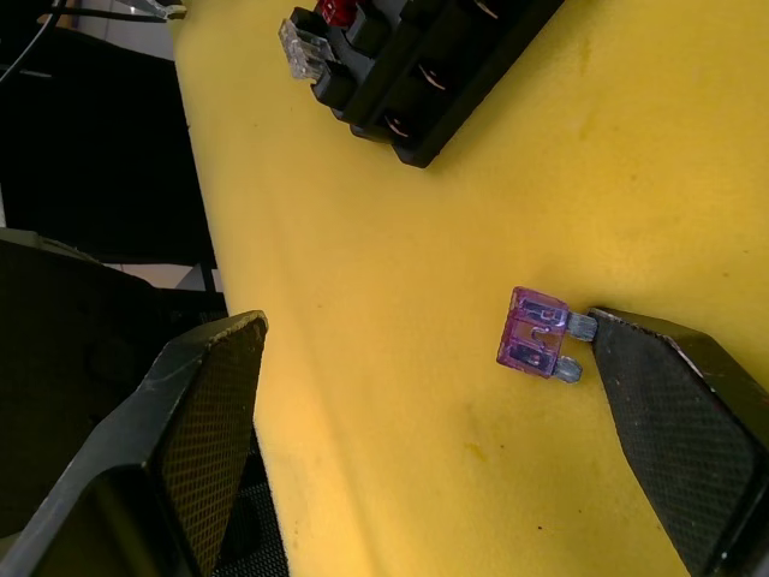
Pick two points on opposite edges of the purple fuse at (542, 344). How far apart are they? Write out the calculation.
Physical size ~ 1.6 cm
Opposite edges: (533, 374), (557, 299)
Apparent size = sqrt((557 - 533)**2 + (374 - 299)**2) = 79 px
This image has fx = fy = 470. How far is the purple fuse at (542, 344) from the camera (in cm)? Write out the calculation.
Depth = focal length * physical size / apparent size = 470 * 1.6 / 79 = 9.5 cm
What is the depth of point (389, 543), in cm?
13.4
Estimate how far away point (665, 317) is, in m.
0.088
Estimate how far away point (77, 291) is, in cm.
26.9
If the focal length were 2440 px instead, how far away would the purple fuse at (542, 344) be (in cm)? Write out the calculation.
Depth = focal length * physical size / apparent size = 2440 * 1.6 / 79 = 49.4 cm
